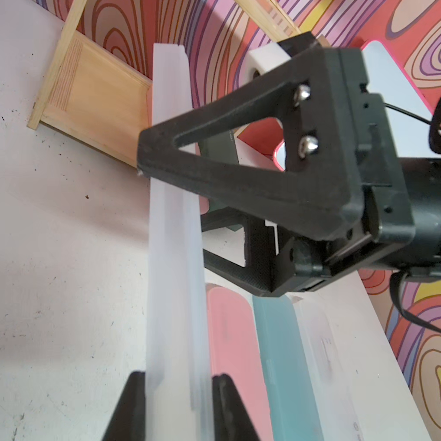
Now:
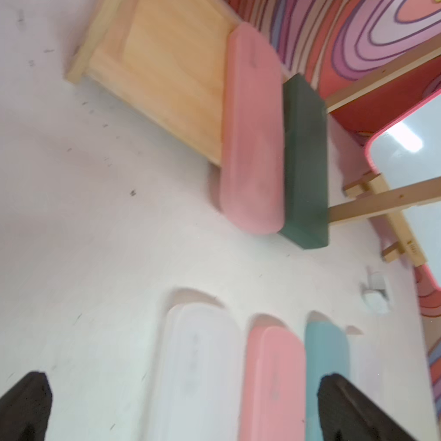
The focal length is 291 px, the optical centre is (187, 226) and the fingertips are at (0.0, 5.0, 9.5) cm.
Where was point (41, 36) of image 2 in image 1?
[8, 102]
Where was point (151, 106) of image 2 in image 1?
[91, 136]
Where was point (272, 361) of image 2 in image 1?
[221, 312]
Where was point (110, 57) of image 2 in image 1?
[58, 108]
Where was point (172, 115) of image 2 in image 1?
[109, 142]
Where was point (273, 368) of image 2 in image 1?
[222, 317]
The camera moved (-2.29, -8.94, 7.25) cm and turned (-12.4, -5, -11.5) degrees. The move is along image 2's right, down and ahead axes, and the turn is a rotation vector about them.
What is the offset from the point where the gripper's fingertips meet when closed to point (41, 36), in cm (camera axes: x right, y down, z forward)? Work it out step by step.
In image 1: (8, 102)
Lens distortion: small
Corrected for the turn = (8, 102) rotated by (12.4, 5, 11.5) degrees = (56, -8)
Parallax in y = -8 - 36 = -44 px
Pixels from centre = -8 - 226 = -234 px
Depth = (focal length · move down - pixels from centre · move ahead) / parallax = (291 · (-8.94) - (-234) · 7.25) / (-44) = (-2601.54 - (-1696.5)) / (-44) = -905.04 / (-44) = 20.6 cm
Right of the camera ≈ -10.4 cm
Down from the camera ≈ -12.6 cm
Offset = (right, down, depth) - fingertips = (-10.4, -12.6, 20.6) - (0.0, 5.0, 9.5) = (-10.4, -17.6, 11.1) cm
Between the fingers? no
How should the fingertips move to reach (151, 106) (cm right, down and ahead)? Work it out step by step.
In image 1: (91, 136)
Lens distortion: small
Corrected for the turn = (91, 136) rotated by (12.4, 5, 11.5) degrees = (138, 47)
Parallax in y = 47 - 106 = -59 px
Pixels from centre = 47 - 226 = -179 px
Depth = (focal length · move down - pixels from centre · move ahead) / parallax = (291 · (-8.94) - (-179) · 7.25) / (-59) = (-2601.54 - (-1297.75)) / (-59) = -1303.79 / (-59) = 22.1 cm
Right of the camera ≈ -2.8 cm
Down from the camera ≈ -8.5 cm
Offset = (right, down, depth) - fingertips = (-2.8, -8.5, 22.1) - (0.0, 5.0, 9.5) = (-2.8, -13.5, 12.6) cm
Between the fingers? no
